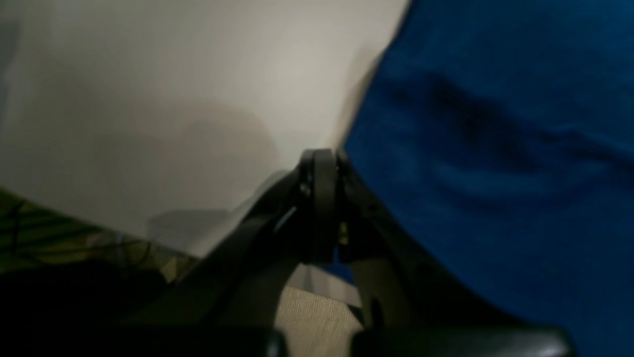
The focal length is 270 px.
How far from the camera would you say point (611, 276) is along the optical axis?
13.9 centimetres

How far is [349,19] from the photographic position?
5.63 inches

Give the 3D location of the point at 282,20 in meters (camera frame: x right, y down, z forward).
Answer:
(-0.022, -0.087, 0.146)

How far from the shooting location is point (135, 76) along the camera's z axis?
154 millimetres

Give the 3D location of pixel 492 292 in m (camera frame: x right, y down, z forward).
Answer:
(0.089, 0.059, 0.141)

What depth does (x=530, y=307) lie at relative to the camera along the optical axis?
0.140 meters

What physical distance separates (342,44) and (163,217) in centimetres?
14.0

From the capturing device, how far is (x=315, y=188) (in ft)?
0.321

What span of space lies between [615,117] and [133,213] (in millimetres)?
267

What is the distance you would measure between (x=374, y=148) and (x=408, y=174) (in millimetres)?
23

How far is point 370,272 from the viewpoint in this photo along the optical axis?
8.1 cm

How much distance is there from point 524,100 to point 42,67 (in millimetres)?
275

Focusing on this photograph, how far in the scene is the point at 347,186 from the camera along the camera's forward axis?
3.70 inches

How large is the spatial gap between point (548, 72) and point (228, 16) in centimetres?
17.3

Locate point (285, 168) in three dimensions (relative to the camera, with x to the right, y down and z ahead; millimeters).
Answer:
(-20, -7, 149)

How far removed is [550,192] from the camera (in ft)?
0.454

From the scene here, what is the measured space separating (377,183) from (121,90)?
0.512ft

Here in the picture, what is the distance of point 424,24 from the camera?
0.140 m
